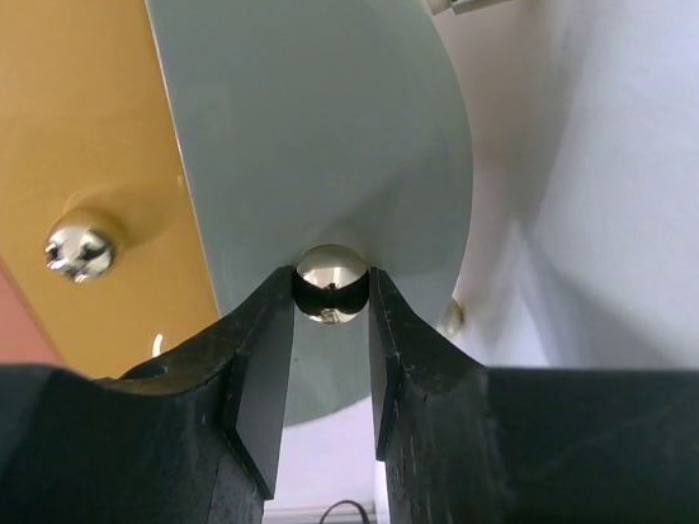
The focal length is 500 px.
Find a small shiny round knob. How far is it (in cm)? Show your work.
Pixel: (79, 250)
Edge pixels: (50, 239), (111, 267)
Apparent size = sqrt((111 - 50)^2 + (267 - 239)^2) = 67 px
True size: about 2.0 cm
Depth = focal length * true size / apparent size = 500 * 2.0 / 67 = 14.9 cm
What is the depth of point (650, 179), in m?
0.089
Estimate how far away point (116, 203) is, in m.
0.157
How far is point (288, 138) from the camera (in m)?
0.132
